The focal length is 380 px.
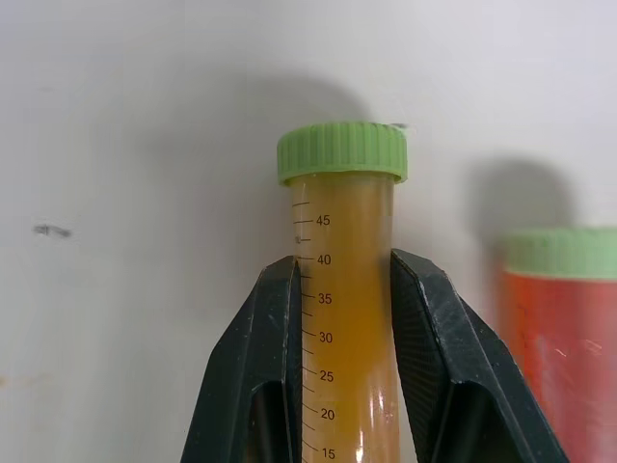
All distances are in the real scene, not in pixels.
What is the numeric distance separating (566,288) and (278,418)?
0.255 feet

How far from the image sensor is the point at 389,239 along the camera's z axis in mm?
95

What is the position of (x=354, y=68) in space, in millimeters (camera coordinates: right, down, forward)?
(14, -50, 114)

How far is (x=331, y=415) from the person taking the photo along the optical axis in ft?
0.295

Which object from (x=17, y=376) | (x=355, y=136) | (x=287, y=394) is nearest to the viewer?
(x=287, y=394)

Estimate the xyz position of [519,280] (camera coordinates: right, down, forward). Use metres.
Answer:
(0.058, 0.013, 0.101)

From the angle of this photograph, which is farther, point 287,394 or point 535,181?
point 535,181

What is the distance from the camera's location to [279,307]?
0.241 feet

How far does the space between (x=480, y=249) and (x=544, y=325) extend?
26 millimetres

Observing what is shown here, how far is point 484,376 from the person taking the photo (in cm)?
5.9

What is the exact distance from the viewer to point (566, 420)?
0.094 m

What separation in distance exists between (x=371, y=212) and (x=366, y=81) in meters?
0.048

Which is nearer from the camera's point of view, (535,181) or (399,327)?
(399,327)

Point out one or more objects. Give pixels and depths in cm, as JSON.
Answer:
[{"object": "green cap", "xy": [343, 151], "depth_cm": 8.4}]

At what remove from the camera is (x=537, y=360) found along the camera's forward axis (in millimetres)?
99

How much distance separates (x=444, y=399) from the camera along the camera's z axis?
2.37 inches

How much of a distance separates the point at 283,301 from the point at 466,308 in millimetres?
35

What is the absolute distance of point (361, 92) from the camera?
0.371 ft
